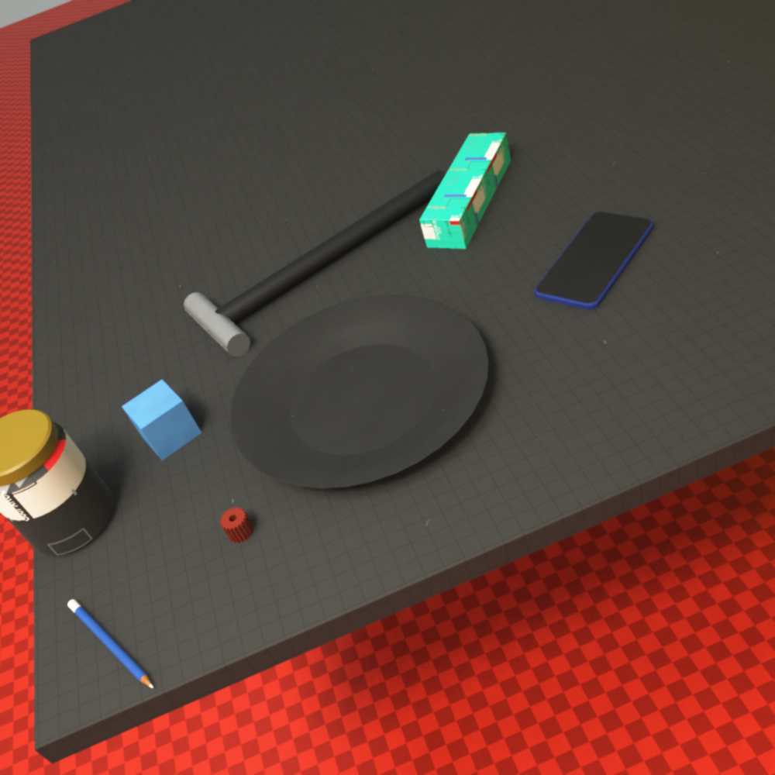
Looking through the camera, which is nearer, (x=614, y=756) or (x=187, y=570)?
(x=187, y=570)

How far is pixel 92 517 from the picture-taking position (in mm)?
771

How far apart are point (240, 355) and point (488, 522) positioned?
35.7 cm

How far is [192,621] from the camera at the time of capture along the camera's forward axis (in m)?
0.695

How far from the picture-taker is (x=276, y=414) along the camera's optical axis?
2.719ft

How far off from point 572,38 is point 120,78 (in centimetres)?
82.2

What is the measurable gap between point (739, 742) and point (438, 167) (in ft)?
2.863

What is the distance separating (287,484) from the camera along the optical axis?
772 millimetres

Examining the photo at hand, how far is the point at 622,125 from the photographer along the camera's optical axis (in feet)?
3.424

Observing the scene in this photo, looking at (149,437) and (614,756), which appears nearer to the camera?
(149,437)

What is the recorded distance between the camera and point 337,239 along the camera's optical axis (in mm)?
983

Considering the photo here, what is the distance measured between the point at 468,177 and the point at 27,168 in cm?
265.3

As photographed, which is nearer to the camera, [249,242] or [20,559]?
[249,242]

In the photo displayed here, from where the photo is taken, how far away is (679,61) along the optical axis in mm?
1116

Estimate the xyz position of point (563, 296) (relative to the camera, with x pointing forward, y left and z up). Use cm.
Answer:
(84.2, -17.0, 8.8)

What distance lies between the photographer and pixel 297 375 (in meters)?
0.863

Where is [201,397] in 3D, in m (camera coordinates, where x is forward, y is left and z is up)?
(0.888, 0.189, -0.010)
